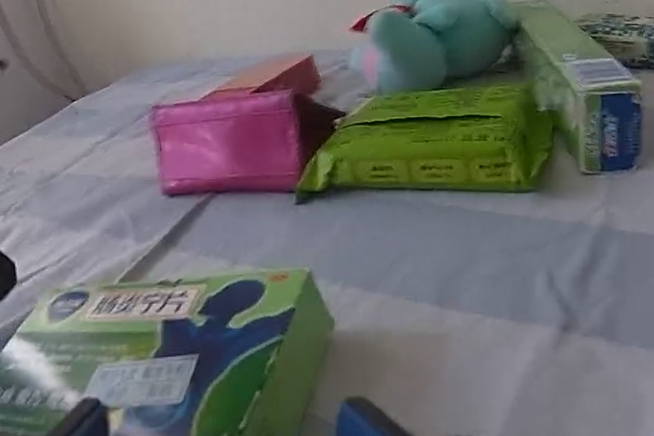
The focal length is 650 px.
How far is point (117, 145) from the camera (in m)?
0.51
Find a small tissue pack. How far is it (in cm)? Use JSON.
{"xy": [633, 37], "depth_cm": 32.0}
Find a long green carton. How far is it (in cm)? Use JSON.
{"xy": [590, 89], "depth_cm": 23.7}
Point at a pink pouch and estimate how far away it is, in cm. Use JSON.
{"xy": [225, 150], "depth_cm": 33.7}
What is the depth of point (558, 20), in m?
0.33
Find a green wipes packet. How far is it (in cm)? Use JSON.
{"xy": [433, 146], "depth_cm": 27.4}
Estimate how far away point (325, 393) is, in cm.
20.7
